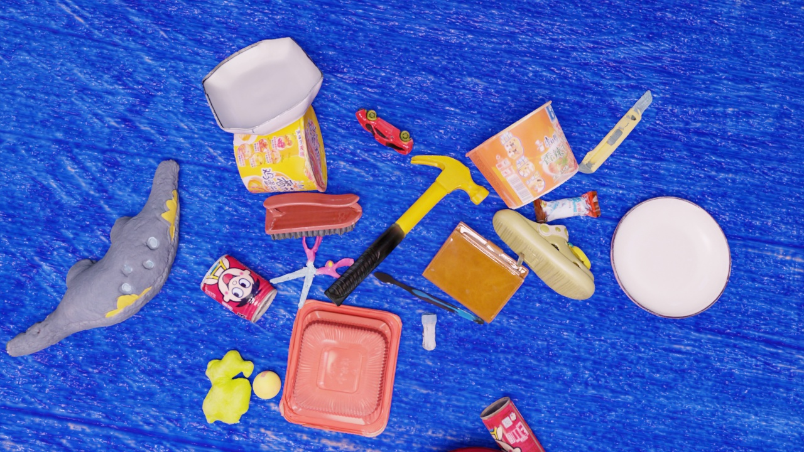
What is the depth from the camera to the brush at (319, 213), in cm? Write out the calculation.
Edge pixels: (265, 218), (362, 210)
True size parallel to the image plane: about 14.7 cm
Size in pixels = sqrt((362 - 265)^2 + (218 - 210)^2) = 97 px
Focal length: about 580 px
Depth = focal length * true size / size in pixels = 580 * 14.7 / 97 = 87.9 cm
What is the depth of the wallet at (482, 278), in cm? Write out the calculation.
Edge pixels: (440, 248), (510, 298)
True size parallel to the image plane: about 13.2 cm
Size in pixels = sqrt((510 - 440)^2 + (298 - 248)^2) = 86 px
Depth = focal length * true size / size in pixels = 580 * 13.2 / 86 = 89.0 cm
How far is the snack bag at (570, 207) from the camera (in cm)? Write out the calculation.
Edge pixels: (535, 212), (598, 203)
True size parallel to the image plane: about 10.3 cm
Size in pixels = sqrt((598 - 535)^2 + (212 - 203)^2) = 64 px
Depth = focal length * true size / size in pixels = 580 * 10.3 / 64 = 93.3 cm
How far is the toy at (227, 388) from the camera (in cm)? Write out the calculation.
Edge pixels: (232, 350), (225, 423)
True size parallel to the image plane: about 10.8 cm
Size in pixels = sqrt((232 - 225)^2 + (423 - 350)^2) = 73 px
Depth = focal length * true size / size in pixels = 580 * 10.8 / 73 = 85.8 cm
